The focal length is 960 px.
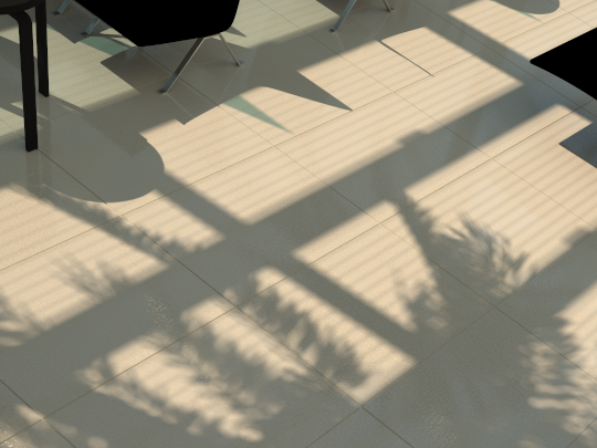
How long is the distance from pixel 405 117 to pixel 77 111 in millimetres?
1997

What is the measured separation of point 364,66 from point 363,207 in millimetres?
1514

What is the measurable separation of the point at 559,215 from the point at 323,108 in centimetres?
160

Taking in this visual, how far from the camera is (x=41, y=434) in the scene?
4.00 meters

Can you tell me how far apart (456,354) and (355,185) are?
1.36 m

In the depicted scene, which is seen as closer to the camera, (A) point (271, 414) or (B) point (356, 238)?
(A) point (271, 414)

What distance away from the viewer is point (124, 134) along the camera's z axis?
572 centimetres

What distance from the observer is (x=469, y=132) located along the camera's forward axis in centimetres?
646

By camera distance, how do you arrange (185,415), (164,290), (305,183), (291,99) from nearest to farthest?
(185,415) → (164,290) → (305,183) → (291,99)

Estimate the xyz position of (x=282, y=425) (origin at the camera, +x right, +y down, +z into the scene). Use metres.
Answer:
(-0.08, 0.88, 4.25)

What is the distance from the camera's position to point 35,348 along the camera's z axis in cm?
437

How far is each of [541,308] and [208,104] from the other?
7.63ft

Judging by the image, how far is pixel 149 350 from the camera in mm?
4475

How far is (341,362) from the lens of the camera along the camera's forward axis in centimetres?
463

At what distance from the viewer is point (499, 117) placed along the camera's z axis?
6668mm

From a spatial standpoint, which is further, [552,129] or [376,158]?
[552,129]

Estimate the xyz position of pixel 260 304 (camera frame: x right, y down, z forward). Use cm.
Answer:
(-19, 39, 484)

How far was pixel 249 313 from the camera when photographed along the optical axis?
188 inches

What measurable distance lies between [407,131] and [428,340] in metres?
1.85

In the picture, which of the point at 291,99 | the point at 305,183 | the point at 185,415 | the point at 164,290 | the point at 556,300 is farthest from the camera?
the point at 291,99

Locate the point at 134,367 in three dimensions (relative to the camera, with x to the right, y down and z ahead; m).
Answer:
(-0.74, 0.64, 4.38)

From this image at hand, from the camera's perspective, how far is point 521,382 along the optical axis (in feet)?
15.5

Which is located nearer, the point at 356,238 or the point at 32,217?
the point at 32,217
